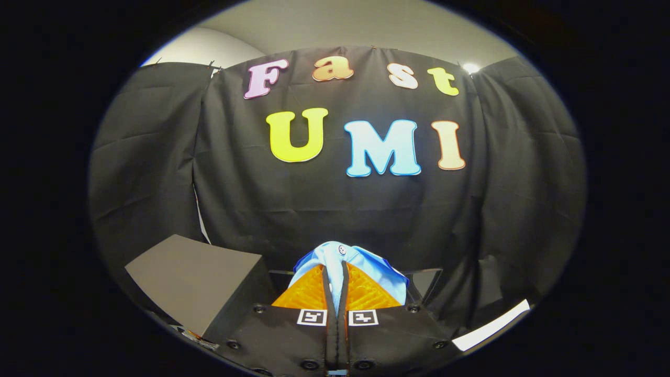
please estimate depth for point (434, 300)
87.3 centimeters
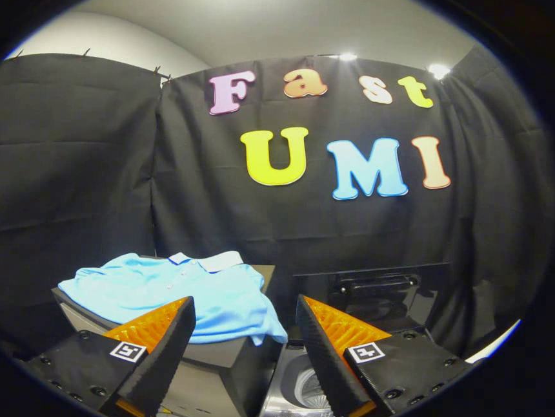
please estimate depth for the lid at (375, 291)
36.0 centimeters
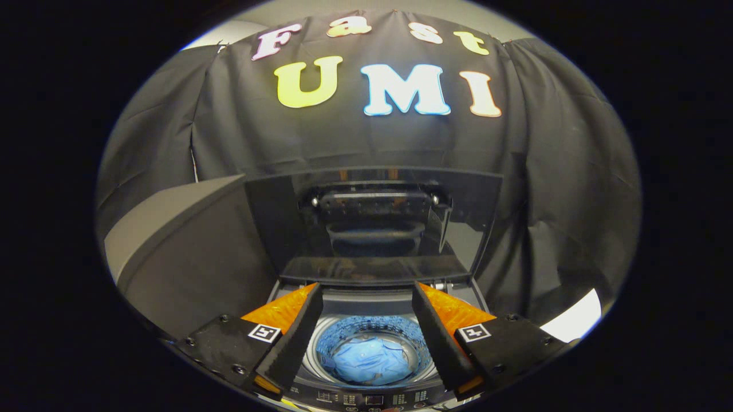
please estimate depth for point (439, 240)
25.8 centimeters
